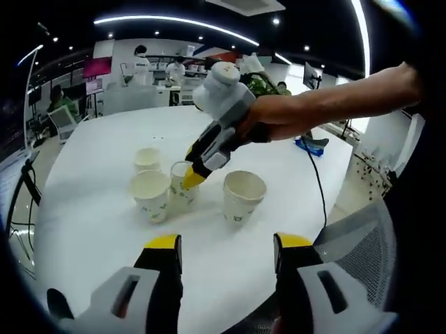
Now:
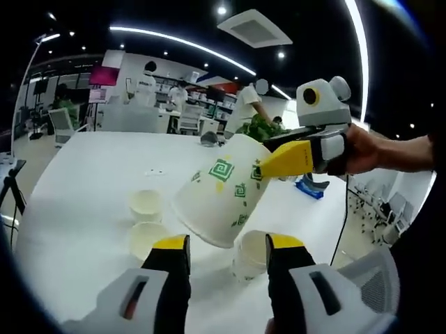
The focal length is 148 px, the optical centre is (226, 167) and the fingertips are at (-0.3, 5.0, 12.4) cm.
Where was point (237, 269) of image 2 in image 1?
[227, 210]
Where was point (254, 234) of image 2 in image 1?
[243, 174]
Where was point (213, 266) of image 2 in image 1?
[206, 211]
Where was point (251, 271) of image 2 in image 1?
[239, 207]
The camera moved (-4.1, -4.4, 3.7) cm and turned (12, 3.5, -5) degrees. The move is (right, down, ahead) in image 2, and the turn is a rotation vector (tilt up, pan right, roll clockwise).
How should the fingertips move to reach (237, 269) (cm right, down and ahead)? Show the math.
Same point in image 1: (227, 210)
Lens distortion: too large to triangulate
Depth ~ 20.1 cm
Right of the camera ~ 1.9 cm
Down from the camera ~ 17.0 cm
Offset = (right, down, depth) - fingertips = (1.9, 17.0, 20.1) - (-0.3, 5.0, 12.4) = (2.2, 12.0, 7.7) cm
Is that point where the fingertips would close? no
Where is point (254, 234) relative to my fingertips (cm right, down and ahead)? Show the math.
Same point in image 1: (243, 174)
Lens distortion: too large to triangulate
Depth ~ 23.0 cm
Right of the camera ~ 4.8 cm
Down from the camera ~ 11.4 cm
Offset = (right, down, depth) - fingertips = (4.8, 11.4, 23.0) - (-0.3, 5.0, 12.4) = (5.1, 6.4, 10.6) cm
Is that point where the fingertips would close? no
